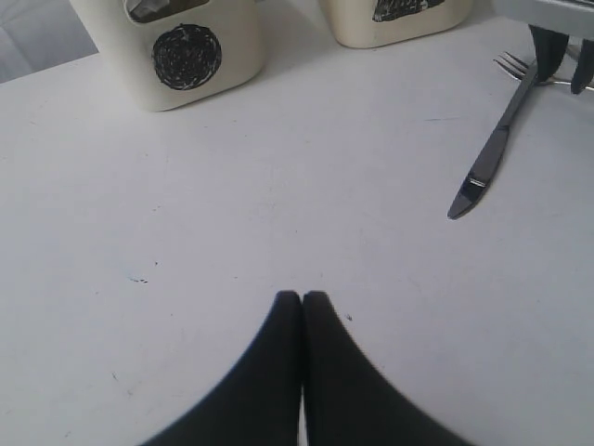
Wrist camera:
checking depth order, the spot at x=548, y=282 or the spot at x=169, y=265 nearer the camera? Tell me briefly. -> The spot at x=548, y=282 is closer to the camera.
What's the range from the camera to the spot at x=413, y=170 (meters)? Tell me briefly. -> 0.350 meters or so.
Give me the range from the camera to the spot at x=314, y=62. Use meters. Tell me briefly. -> 0.505 meters from the camera.
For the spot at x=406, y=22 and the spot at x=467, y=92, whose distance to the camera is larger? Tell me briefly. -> I think the spot at x=406, y=22.
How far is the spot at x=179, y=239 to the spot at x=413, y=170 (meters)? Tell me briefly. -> Approximately 0.185 meters.
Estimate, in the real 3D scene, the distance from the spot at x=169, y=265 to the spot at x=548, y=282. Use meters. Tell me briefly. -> Around 0.241 meters, point to point.
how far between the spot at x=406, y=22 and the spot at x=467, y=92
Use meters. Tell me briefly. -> About 0.114 meters, straight-line.
